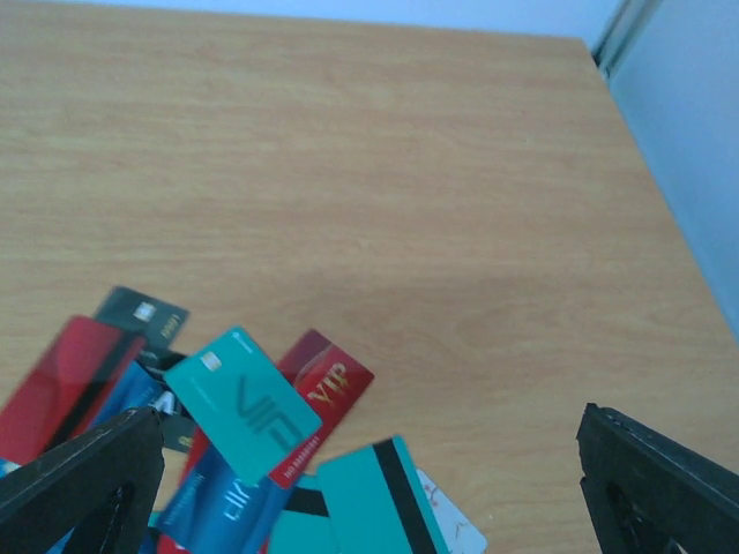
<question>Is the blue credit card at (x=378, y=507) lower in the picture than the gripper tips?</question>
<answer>Yes.</answer>
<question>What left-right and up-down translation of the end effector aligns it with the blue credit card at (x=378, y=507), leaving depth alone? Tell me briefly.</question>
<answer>Approximately 0.5 cm to the right and 15.1 cm down.</answer>
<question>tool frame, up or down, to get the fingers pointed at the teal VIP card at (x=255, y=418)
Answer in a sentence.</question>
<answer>In the gripper frame, the vertical direction toward the teal VIP card at (x=255, y=418) is down.</answer>
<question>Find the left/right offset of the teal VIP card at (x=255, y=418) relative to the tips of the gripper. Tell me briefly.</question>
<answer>Should be 6.6 cm to the left.</answer>
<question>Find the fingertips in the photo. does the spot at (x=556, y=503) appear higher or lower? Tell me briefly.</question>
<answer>The spot at (x=556, y=503) is lower in the photo.</answer>
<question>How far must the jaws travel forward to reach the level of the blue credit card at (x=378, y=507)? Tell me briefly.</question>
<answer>The blue credit card at (x=378, y=507): 9.6 cm.</answer>
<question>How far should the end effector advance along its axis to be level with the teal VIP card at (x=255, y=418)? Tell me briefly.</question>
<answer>Around 12.9 cm to go.</answer>
